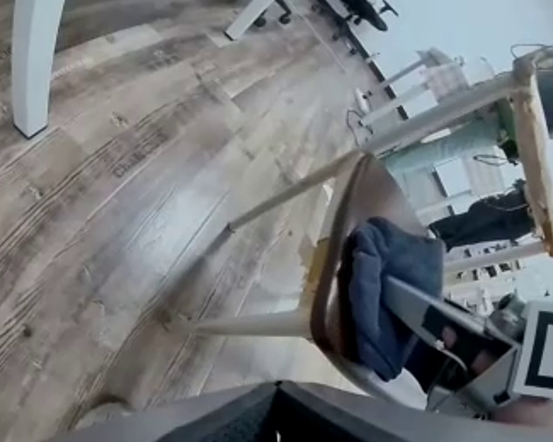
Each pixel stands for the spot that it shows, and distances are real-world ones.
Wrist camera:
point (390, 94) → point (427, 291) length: 3422 mm
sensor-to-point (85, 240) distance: 433 mm
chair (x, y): (327, 293)
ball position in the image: Ball not found
